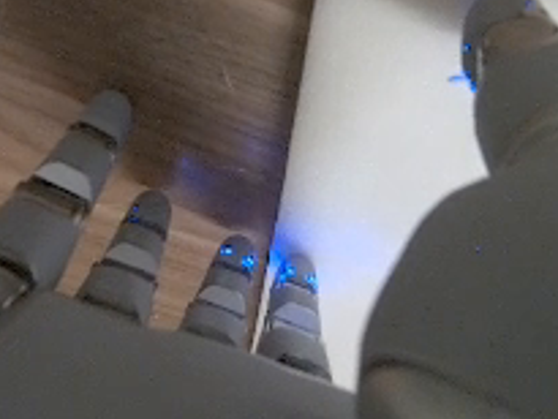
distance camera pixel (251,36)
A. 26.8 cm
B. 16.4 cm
B.
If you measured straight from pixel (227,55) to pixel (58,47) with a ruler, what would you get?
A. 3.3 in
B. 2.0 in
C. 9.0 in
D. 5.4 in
B.
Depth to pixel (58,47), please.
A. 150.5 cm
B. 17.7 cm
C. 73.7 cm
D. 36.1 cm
B.
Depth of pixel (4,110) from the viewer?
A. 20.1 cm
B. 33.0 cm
A.
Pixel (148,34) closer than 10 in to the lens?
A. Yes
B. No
A.
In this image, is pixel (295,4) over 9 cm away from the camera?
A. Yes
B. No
A.
